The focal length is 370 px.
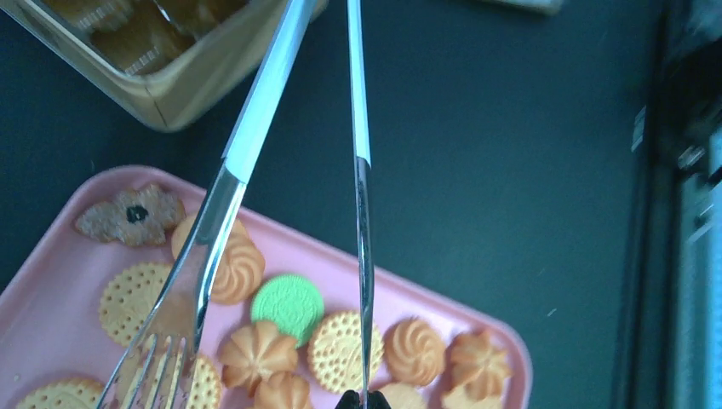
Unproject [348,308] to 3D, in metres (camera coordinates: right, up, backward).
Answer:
(-0.010, -0.065, -0.239)

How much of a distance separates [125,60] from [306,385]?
0.21m

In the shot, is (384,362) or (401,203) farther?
(401,203)

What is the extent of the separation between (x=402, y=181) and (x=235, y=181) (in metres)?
0.17

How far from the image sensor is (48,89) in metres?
0.22

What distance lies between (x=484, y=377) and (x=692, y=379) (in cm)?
20.5

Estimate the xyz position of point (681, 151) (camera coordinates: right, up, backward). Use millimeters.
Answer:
(309, 55, -356)

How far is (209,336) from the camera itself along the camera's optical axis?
0.696 feet

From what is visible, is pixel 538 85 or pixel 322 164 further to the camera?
pixel 538 85

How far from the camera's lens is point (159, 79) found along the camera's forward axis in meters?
0.19

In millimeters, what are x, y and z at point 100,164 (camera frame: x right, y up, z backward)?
(-159, 26, -222)

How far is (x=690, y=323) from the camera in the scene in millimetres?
316

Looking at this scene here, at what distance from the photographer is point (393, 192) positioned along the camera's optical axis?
271 millimetres

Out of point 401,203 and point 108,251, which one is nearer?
point 108,251

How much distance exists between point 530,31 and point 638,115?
13.9 centimetres

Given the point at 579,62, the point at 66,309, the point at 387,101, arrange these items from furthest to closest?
the point at 579,62
the point at 387,101
the point at 66,309

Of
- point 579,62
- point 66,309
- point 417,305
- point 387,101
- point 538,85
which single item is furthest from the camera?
point 579,62

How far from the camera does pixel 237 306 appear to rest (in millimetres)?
220

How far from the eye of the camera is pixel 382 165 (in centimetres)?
27.5

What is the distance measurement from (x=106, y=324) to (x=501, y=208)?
272 mm

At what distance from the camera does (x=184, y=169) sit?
235mm

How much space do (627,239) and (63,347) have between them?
1.354 feet

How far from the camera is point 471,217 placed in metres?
0.28
